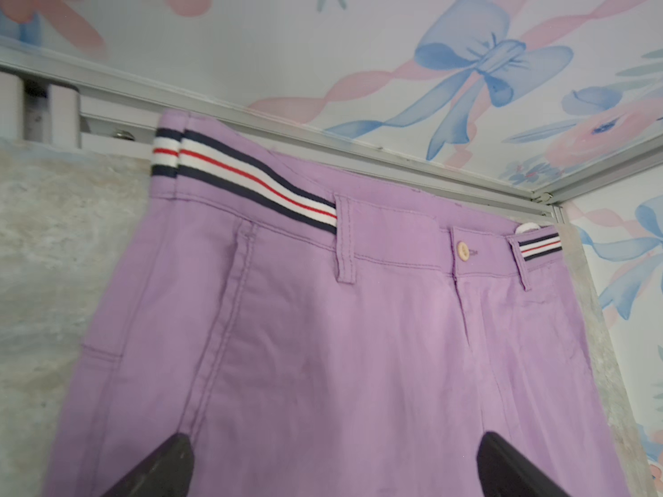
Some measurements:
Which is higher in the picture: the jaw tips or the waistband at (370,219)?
the waistband at (370,219)
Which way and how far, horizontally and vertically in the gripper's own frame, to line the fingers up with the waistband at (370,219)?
22mm to the right; 29mm up
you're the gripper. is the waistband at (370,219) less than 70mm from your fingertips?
no
